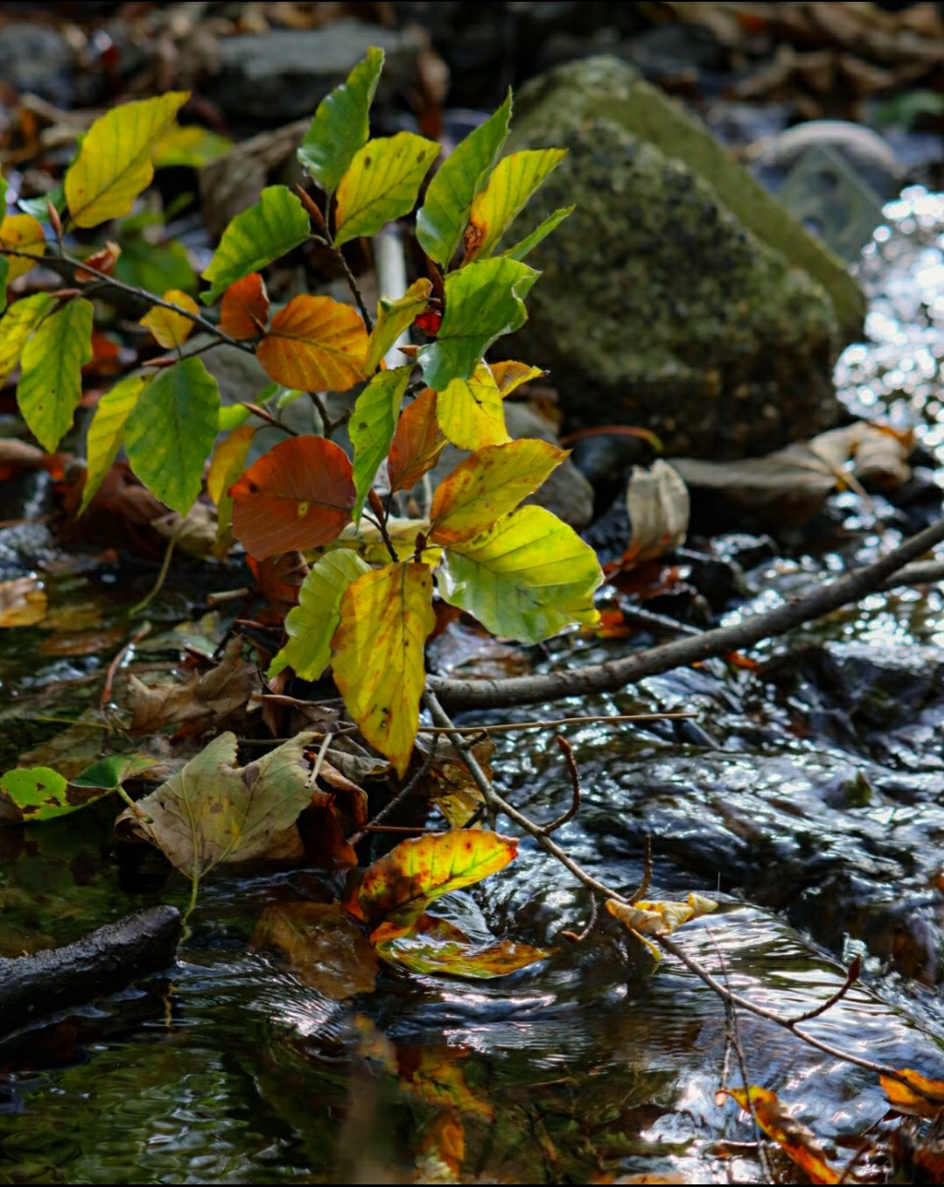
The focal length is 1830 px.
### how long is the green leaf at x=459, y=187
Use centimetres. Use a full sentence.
The object referred to as the green leaf at x=459, y=187 is roughly 6.2cm long.

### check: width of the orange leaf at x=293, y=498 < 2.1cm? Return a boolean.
false

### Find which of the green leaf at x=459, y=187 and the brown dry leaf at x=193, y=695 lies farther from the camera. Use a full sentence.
Looking at the green leaf at x=459, y=187 and the brown dry leaf at x=193, y=695, the one further back is the brown dry leaf.

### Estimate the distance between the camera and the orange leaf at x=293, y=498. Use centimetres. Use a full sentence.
The distance between the lens and the orange leaf at x=293, y=498 is 65.2cm.

